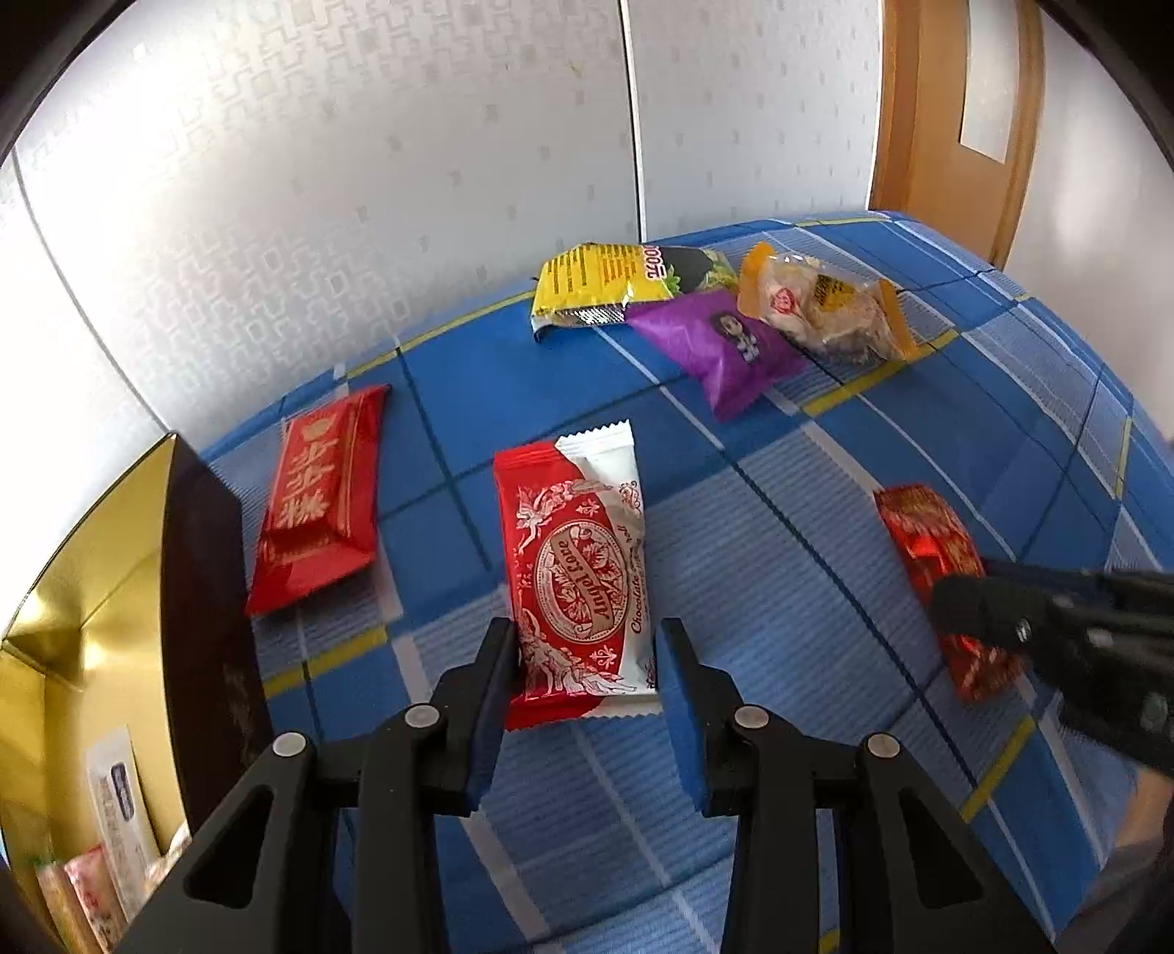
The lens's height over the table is 12.9 cm.
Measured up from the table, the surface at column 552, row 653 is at 1.8 cm.
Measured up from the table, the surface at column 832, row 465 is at 0.0 cm.
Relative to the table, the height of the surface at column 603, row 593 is 1.9 cm.
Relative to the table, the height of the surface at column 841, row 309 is 2.7 cm.
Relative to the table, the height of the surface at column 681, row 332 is 2.6 cm.
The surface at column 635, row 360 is 0.0 cm above the table.
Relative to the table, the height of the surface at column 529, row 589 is 2.0 cm.
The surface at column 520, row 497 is 2.0 cm above the table.
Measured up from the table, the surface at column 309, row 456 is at 1.5 cm.
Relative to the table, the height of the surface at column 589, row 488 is 2.2 cm.
